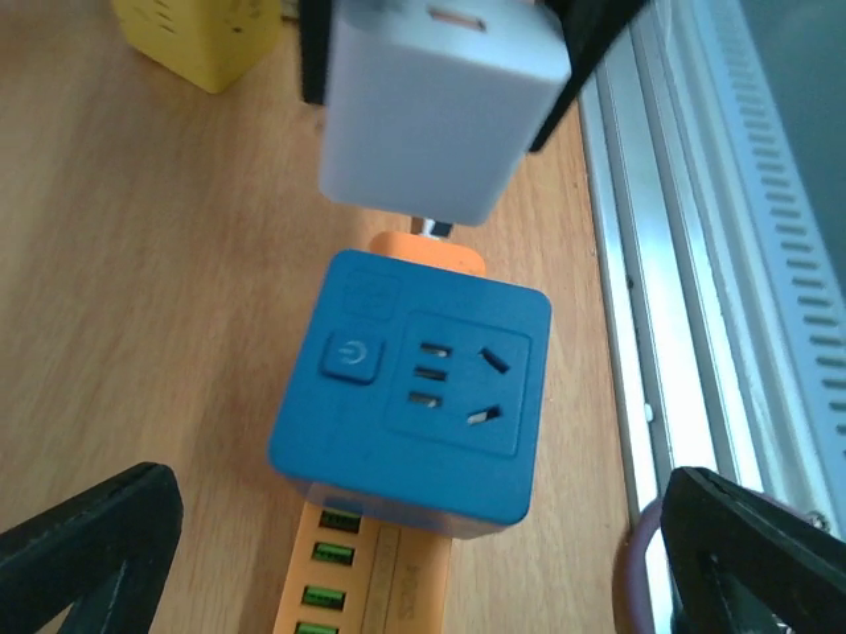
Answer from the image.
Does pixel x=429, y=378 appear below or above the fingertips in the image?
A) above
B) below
A) above
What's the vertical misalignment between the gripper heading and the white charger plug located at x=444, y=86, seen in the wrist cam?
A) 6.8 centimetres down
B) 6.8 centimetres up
B) 6.8 centimetres up
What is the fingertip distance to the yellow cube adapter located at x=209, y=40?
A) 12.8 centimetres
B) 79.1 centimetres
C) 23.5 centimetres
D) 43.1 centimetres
C) 23.5 centimetres
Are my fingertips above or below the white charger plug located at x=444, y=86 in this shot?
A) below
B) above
A) below
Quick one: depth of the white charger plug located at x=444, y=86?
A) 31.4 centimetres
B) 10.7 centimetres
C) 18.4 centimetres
B) 10.7 centimetres
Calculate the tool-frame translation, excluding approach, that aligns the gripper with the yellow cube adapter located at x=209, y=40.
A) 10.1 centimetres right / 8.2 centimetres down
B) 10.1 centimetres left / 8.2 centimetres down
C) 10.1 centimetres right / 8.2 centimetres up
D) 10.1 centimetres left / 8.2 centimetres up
D) 10.1 centimetres left / 8.2 centimetres up
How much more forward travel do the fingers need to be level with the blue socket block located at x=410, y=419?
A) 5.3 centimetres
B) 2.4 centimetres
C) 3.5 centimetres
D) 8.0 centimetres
B) 2.4 centimetres
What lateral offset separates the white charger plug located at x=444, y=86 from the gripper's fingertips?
0.4 centimetres right
